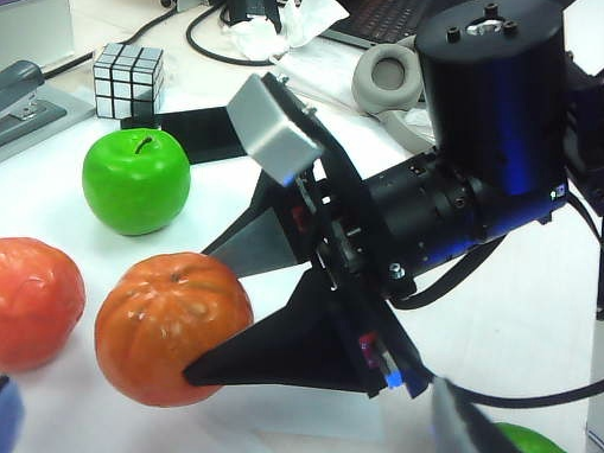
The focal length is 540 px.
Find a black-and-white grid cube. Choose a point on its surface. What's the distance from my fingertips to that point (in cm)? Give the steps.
Where the fingertips would meet: pixel (222, 385), depth ≈ 9.5 cm
Black-and-white grid cube: pixel (128, 76), depth ≈ 52.3 cm
Forward = object depth − fingertip depth = 52.3 − 9.5 = 42.8 cm
Right of the fingertips ≈ -13.2 cm
Down from the fingertips ≈ -12.8 cm
Distance = √(forward² + right² + down²) = √(42.8² + (-13.2)² + (-12.8)²) = 46.6 cm
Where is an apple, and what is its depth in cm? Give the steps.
Location: (137, 168)
Opposite edges: (82, 181), (190, 181)
Span in the image = 190 − 82 = 108 px
Actual span ≈ 7.7 cm
Distance from the camera = focal length × actual span ÷ span in the image = 540 × 7.7 ÷ 108 = 38.5 cm
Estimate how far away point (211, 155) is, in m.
0.51
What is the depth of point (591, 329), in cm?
40.5
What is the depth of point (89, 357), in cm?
33.4
